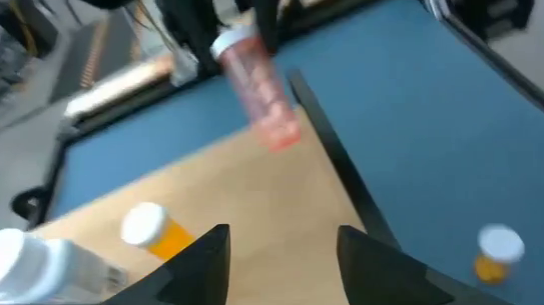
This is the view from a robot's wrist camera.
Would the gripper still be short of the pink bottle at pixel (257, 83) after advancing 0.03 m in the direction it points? yes
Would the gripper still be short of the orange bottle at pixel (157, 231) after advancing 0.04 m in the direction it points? yes
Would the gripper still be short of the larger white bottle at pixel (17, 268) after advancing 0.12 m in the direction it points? no
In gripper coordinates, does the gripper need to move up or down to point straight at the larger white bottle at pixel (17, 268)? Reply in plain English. For pointing at the larger white bottle at pixel (17, 268), the required vertical shift in the gripper frame is down.
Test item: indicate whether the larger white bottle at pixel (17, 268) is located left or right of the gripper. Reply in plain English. The side of the gripper that the larger white bottle at pixel (17, 268) is on is the left.
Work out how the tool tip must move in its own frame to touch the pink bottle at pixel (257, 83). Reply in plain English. Measured from the fingertips in the tool frame, the pink bottle at pixel (257, 83) lies 0.009 m to the left, 0.047 m up and 0.065 m forward.
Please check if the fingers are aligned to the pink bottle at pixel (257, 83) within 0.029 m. no
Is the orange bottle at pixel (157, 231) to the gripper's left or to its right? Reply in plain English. To reach the orange bottle at pixel (157, 231), the hand has to go left.
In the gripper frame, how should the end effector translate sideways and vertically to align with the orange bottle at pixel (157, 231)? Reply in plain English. To center the orange bottle at pixel (157, 231) on the tool axis, the gripper moves 0.064 m to the left and 0.031 m down.
